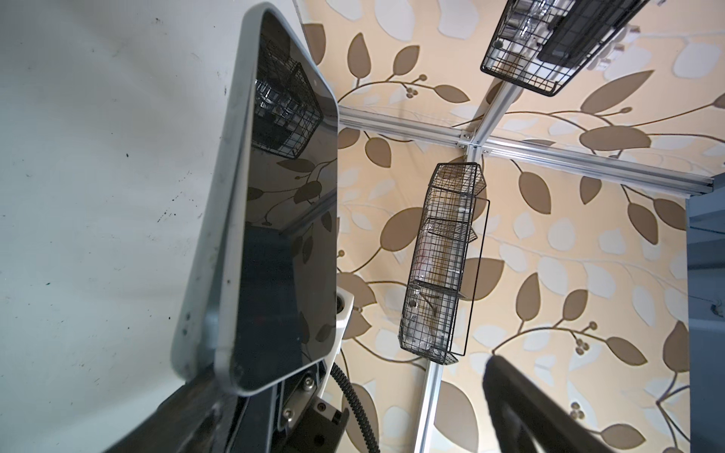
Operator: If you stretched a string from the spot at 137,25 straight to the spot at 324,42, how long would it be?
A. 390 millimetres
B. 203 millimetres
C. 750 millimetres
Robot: A
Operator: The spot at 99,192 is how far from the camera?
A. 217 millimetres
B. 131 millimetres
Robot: A
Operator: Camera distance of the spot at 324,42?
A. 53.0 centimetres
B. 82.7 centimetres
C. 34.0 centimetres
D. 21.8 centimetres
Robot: A
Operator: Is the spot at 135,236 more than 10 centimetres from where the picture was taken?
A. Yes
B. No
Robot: A
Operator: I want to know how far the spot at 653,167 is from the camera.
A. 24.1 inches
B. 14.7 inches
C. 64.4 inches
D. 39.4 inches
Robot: A
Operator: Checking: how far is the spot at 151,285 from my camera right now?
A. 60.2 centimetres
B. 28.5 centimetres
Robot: B
